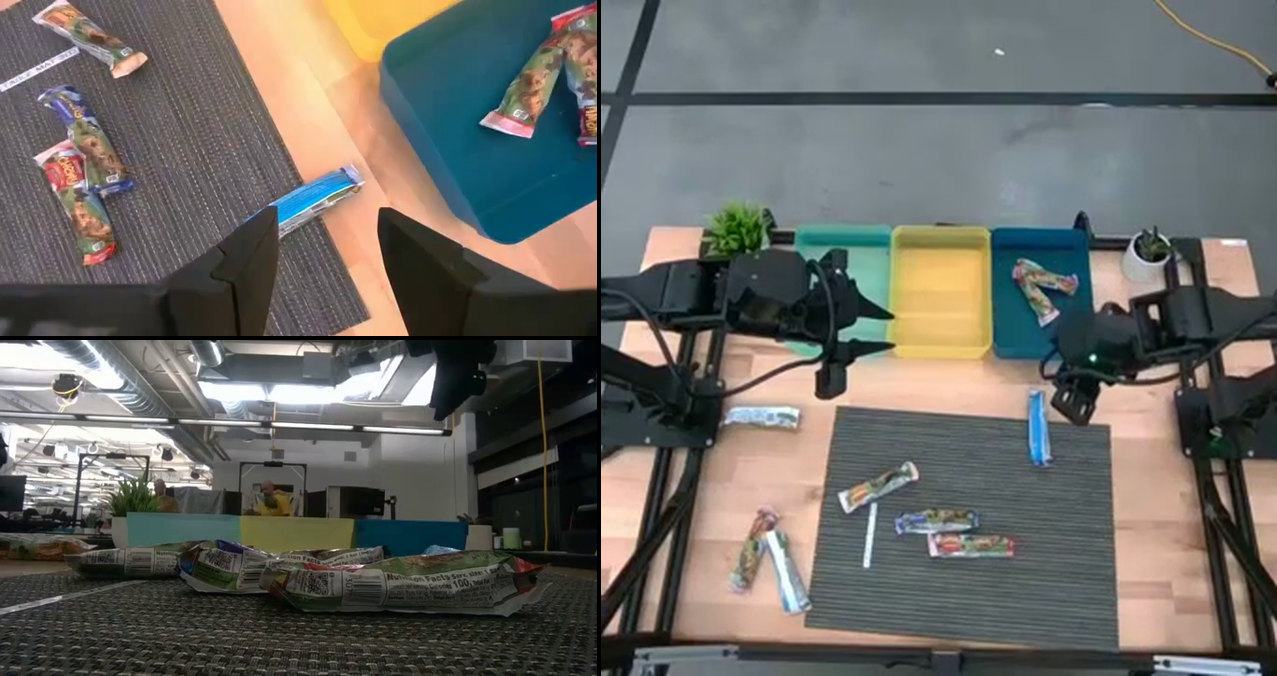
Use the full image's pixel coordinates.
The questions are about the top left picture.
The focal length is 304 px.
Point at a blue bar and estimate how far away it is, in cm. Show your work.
Pixel: (308, 202)
Edges: (307, 183), (323, 210)
Size in the image = sqrt((323 - 307)**2 + (210 - 183)**2) = 31 px
Real size ~ 2.9 cm
Distance = focal length * real size / size in the image = 304 * 2.9 / 31 = 28.4 cm
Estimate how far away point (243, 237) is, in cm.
7.6
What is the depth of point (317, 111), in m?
0.309
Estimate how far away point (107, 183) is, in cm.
30.2
